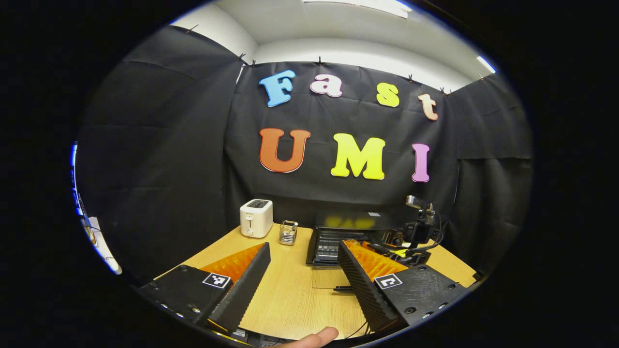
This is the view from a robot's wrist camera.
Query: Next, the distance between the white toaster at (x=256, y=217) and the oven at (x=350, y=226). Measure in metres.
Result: Roughly 0.373 metres in a straight line.
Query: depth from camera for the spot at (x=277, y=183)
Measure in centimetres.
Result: I'd estimate 86.9 centimetres.
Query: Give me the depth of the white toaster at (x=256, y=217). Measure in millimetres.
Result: I'd estimate 589 millimetres.
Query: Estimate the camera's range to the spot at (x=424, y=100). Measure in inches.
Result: The camera is 32.1 inches from the spot at (x=424, y=100).
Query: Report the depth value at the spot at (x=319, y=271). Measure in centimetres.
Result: Close to 42.7 centimetres.
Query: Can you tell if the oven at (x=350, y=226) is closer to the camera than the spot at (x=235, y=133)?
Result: yes
